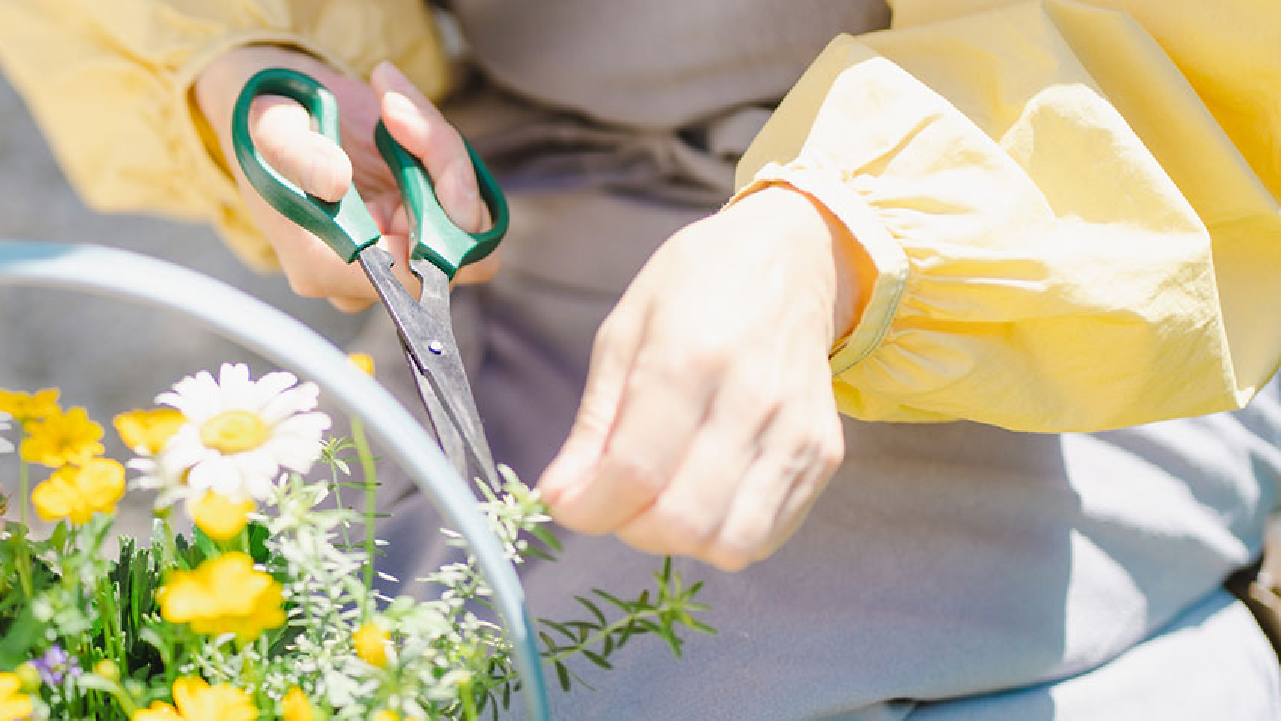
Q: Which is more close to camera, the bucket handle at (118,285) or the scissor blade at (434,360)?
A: The bucket handle is closest.
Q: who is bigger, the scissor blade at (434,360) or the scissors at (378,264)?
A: The scissors is larger.
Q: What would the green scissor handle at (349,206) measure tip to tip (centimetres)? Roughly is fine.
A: Maybe 10 cm.
